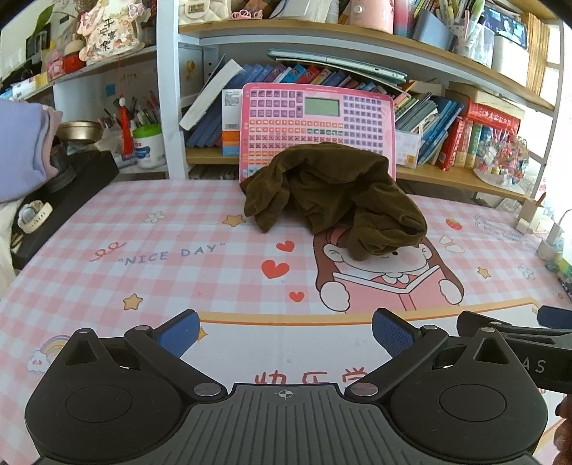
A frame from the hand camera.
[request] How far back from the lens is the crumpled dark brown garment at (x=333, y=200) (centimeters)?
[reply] ~35.4 centimeters
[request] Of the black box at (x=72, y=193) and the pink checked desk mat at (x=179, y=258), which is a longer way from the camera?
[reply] the black box
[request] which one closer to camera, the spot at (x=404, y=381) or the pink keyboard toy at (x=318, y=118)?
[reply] the spot at (x=404, y=381)
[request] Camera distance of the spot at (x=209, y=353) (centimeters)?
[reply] ~22.4 centimeters
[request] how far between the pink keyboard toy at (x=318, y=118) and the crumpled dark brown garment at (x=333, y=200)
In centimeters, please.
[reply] ~21.2 centimeters
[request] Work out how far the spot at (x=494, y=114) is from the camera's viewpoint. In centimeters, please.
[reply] ~46.8 centimeters
